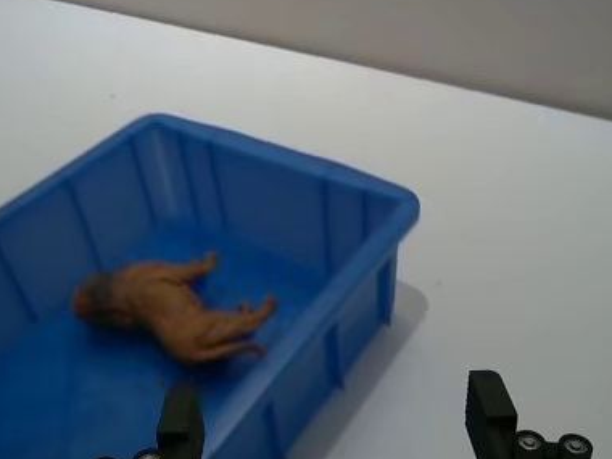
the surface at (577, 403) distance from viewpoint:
11.1 in
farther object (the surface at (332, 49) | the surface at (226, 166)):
the surface at (332, 49)
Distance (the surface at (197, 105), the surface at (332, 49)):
5.3 in
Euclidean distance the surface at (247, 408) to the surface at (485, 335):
5.9 in
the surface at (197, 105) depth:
20.5 in
